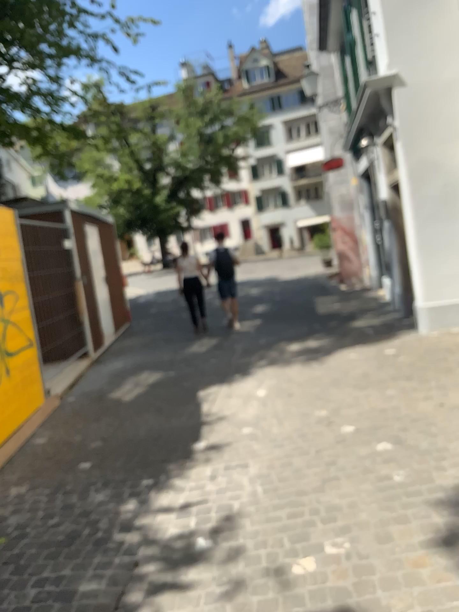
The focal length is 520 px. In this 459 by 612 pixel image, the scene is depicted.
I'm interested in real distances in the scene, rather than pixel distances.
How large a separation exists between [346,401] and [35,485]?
7.96 ft

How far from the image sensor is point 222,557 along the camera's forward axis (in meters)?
2.45

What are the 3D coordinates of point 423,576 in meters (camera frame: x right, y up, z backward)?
(0.75, -1.06, -2.02)

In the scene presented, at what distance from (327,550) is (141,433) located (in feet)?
8.08

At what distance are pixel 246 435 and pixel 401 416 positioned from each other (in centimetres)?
116

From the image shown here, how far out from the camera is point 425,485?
266 cm

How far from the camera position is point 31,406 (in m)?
4.96

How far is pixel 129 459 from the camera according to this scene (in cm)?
390

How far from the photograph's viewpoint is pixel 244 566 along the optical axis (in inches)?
92.3

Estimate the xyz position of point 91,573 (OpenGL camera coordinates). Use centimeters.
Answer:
(-69, -133, -254)

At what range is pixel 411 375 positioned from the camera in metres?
4.49

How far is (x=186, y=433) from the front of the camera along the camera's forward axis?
14.1 ft

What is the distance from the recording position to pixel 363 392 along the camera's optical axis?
171 inches

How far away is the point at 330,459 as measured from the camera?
3213mm

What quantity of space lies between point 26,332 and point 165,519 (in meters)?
2.78

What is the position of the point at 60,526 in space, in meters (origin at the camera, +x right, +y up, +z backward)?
(-1.00, -1.30, -3.03)
